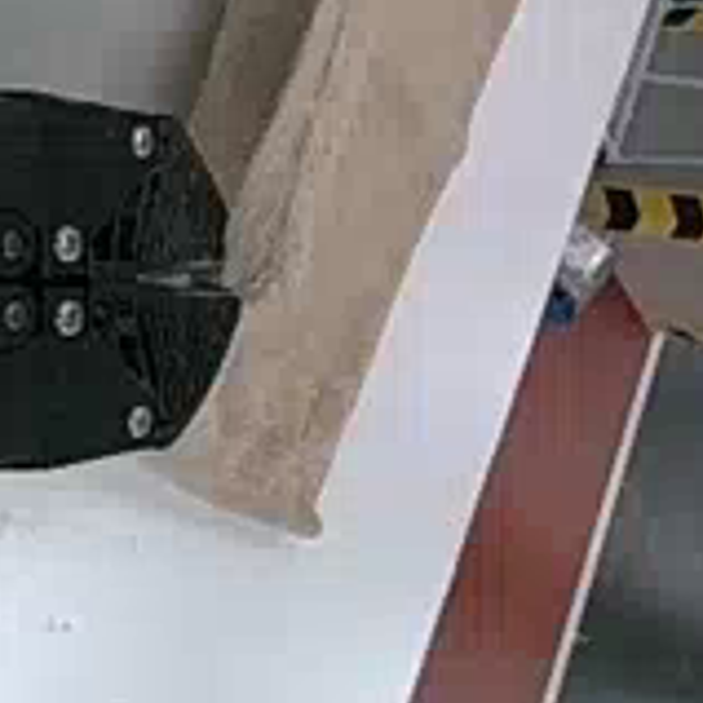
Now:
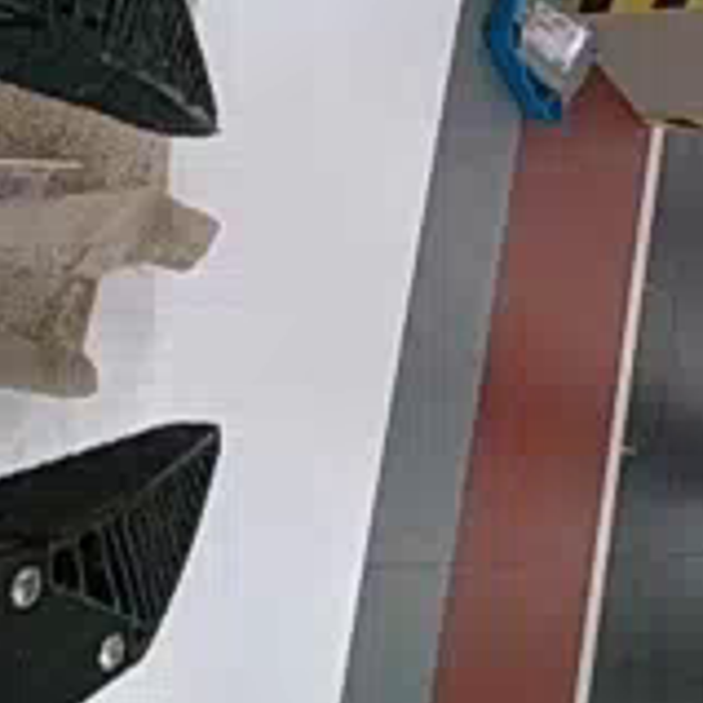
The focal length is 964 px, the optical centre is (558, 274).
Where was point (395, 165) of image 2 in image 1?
[479, 448]
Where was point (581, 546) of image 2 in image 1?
out of view
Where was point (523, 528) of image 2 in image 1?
[471, 700]
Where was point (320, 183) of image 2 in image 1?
[436, 462]
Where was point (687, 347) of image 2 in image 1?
[655, 544]
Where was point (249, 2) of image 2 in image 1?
[423, 357]
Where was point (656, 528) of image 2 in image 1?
out of view
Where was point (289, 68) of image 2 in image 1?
[435, 393]
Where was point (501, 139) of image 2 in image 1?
hidden
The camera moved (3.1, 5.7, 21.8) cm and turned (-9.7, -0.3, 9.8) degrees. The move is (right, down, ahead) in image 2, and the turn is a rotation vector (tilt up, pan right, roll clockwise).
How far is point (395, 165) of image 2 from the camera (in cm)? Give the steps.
Same point in image 1: (479, 448)
Lens distortion: small
With the camera's turn undone = (479, 448) rotated by (9.7, 0.3, -9.8) degrees = (502, 294)
Shift in y = 294 - 165 = 129 px
Pixels from centre = 294 - 274 = 20 px
Depth = (focal length * move down - pixels from centre * move ahead) / shift = (964 * 5.7 - 20 * 21.8) / 129 = (5494.8 - 436) / 129 = 5058.8 / 129 = 39.2 cm
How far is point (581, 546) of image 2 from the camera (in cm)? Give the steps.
Same point in image 1: out of view, so can't triangulate
Depth: about 274.2 cm
